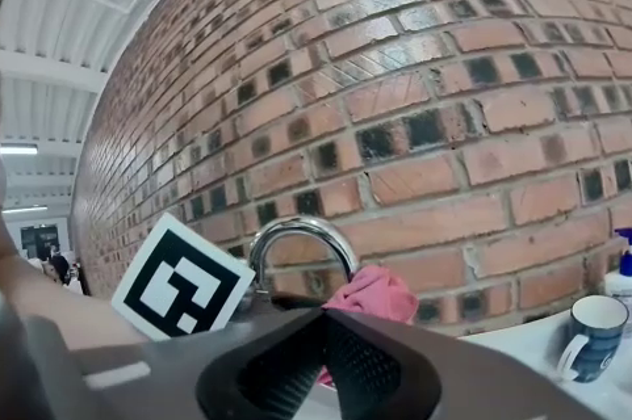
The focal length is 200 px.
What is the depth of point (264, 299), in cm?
15.8
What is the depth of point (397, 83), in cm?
23.4
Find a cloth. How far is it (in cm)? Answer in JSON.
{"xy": [379, 293], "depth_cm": 15.6}
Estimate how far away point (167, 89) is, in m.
0.45
